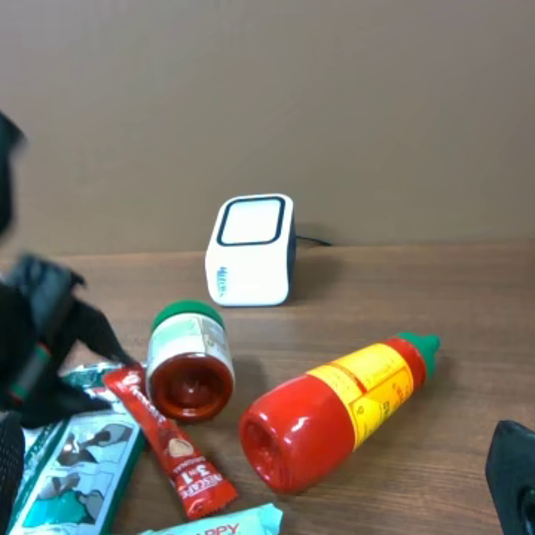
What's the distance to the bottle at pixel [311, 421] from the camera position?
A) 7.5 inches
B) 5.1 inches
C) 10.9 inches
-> C
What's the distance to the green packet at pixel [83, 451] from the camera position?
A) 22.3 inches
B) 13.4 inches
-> B
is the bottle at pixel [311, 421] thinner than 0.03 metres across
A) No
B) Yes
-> A
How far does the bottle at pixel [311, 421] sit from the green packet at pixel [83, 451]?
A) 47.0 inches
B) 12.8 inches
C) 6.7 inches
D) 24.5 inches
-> C
